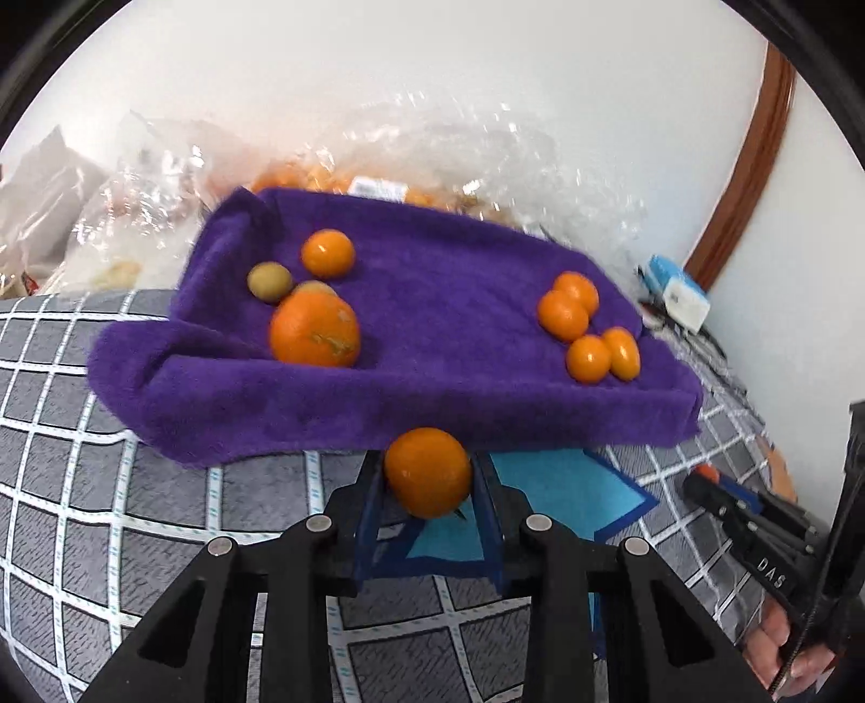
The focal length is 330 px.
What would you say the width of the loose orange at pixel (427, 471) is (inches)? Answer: ~1.1 inches
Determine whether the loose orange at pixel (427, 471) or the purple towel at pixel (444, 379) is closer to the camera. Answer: the loose orange
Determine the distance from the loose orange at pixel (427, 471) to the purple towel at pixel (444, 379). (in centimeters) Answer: ~3.8 centimeters
